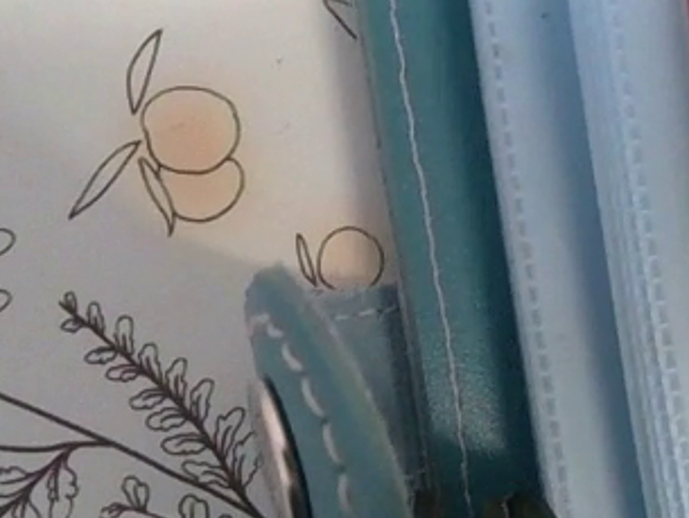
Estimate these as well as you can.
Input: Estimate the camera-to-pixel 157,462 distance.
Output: 0.098 m.
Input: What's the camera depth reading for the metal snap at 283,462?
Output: 0.098 m.
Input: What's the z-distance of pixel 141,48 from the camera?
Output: 0.097 m.
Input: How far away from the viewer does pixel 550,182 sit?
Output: 0.090 m.
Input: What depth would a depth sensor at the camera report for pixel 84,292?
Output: 0.097 m.
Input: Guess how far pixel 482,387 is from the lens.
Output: 0.095 m.
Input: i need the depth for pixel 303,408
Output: 0.095 m.
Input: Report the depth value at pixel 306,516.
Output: 0.095 m.
